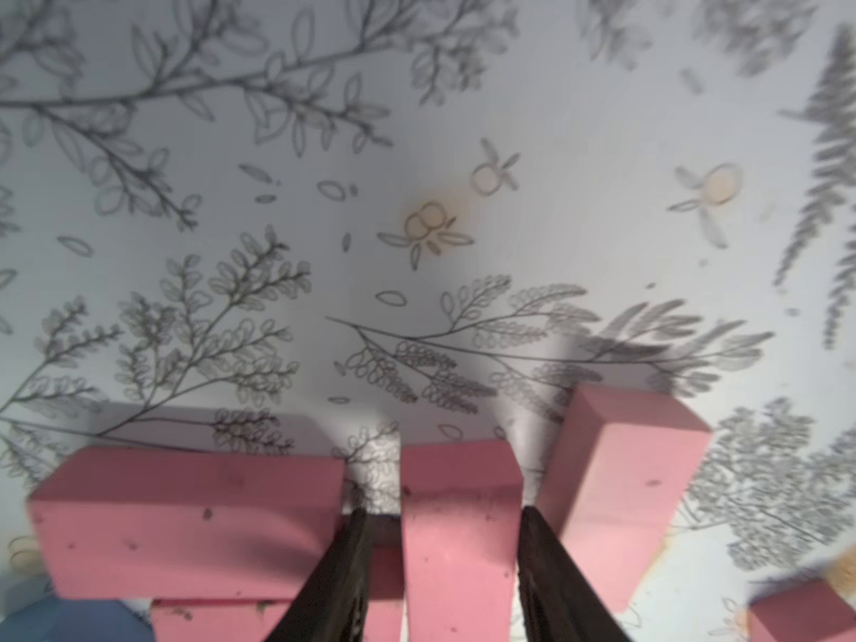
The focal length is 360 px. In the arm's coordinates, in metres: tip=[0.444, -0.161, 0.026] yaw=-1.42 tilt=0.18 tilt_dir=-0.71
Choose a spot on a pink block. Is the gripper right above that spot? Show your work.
Pink block: pixel (460, 480)
Where the gripper would land: (439, 522)
Gap right in the picture: about 0.004 m
Gap up in the picture: about 0.019 m
Picture right, in the arm's axes = (cos(yaw), sin(yaw)) = (cos(-1.42), sin(-1.42)) = (0.150, -0.989)
Picture up, in the arm's axes = (-sin(yaw), cos(yaw)) = (0.989, 0.150)
Move = gap right * picture right + gap up * picture up = 0.004 * (0.150, -0.989) + 0.019 * (0.989, 0.150) = (0.019, -0.001) m
Goal = tip + move = (0.444, -0.161) + (0.019, -0.001) = (0.463, -0.162) m
Distance to move = sqrt(0.019^2 + (-0.001)^2) = 0.019 m
Lined up (within 0.02 m)? 0.019 < 0.02, so yes
